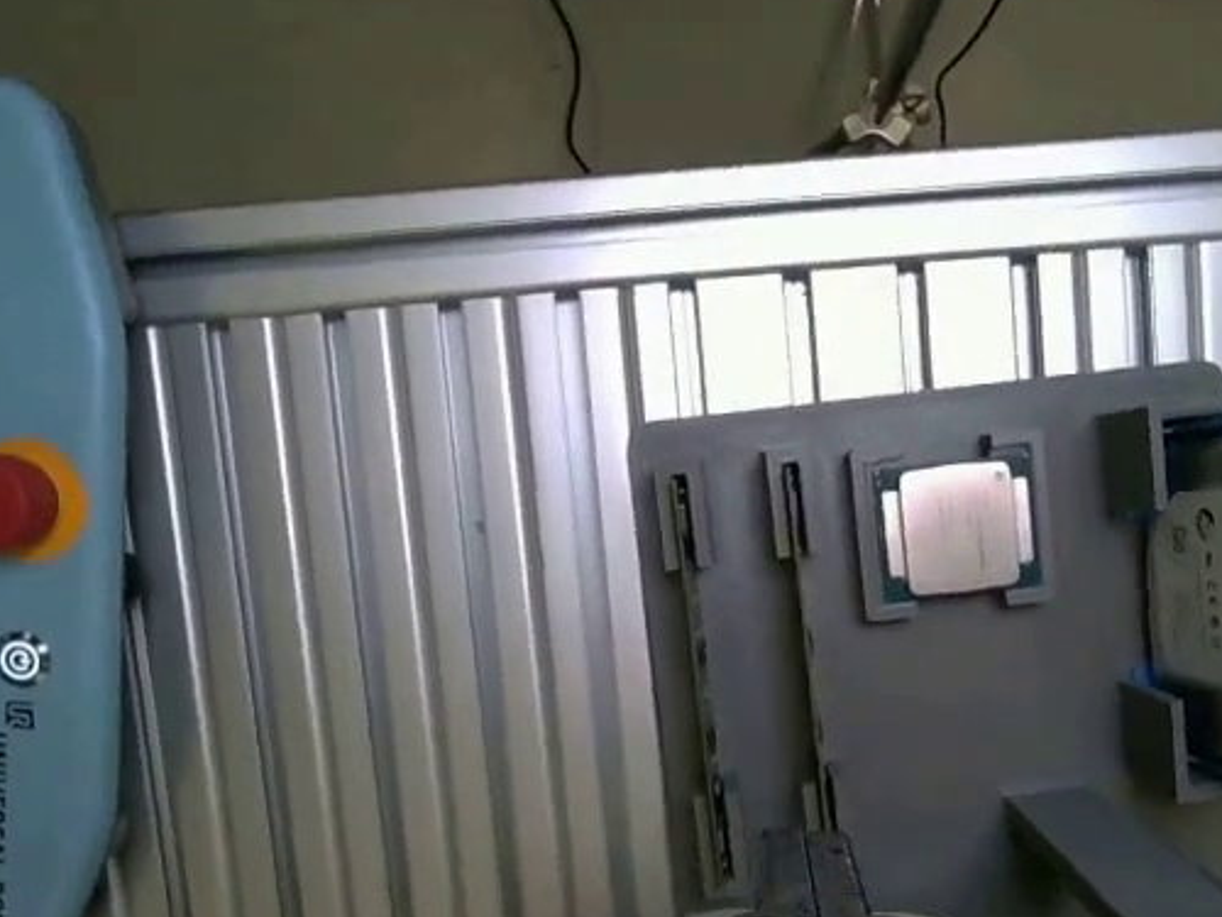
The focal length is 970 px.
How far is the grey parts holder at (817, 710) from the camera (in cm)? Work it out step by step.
Physical size ≈ 17.0 cm
Opposite edges: (659, 696), (1143, 645)
Size in pixels = √((1143 − 659)² + (696 − 645)²) = 487 px
Distance = focal length × physical size / size in pixels = 970 × 17.0 / 487 = 33.9 cm
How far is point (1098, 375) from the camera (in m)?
0.329
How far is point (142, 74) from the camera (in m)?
1.128
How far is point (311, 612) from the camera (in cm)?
33.7
